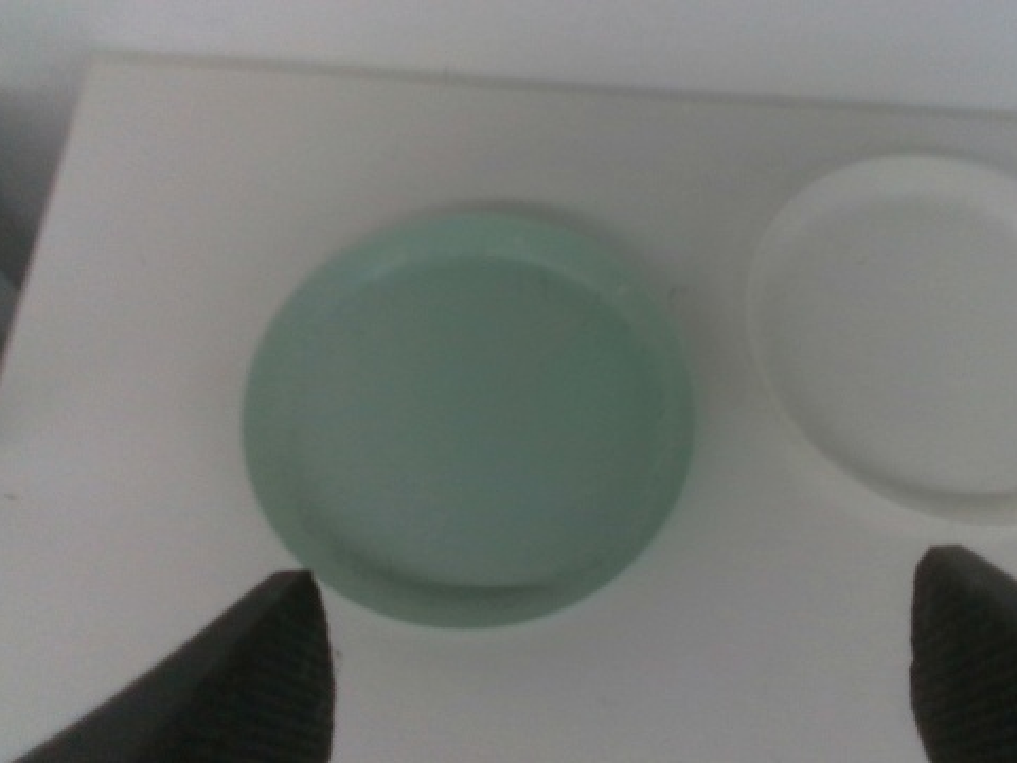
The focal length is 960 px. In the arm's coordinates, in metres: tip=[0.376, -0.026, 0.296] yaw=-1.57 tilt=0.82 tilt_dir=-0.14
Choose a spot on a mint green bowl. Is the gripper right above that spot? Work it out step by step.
Mint green bowl: at (467, 414)
Going straight down, the gripper lands: below the picture
Error right in the picture ≈ -0.022 m
Error up in the picture ≈ 0.149 m
Picture right, in the arm's axes = (cos(yaw), sin(yaw)) = (cos(-1.57), sin(-1.57)) = (0.001, -1.000)
Picture up, in the arm's axes = (-sin(yaw), cos(yaw)) = (1.000, 0.001)
Move = error right × picture right + error up × picture up = -0.022 × (0.001, -1.000) + 0.149 × (1.000, 0.001) = (0.149, 0.022) m
New position = tip + move = (0.376, -0.026) + (0.149, 0.022) = (0.525, -0.004) m
Distance to move = √(0.149² + 0.022²) = 0.151 m
Lined up (within 0.02 m)? 0.151 ≥ 0.02, so no
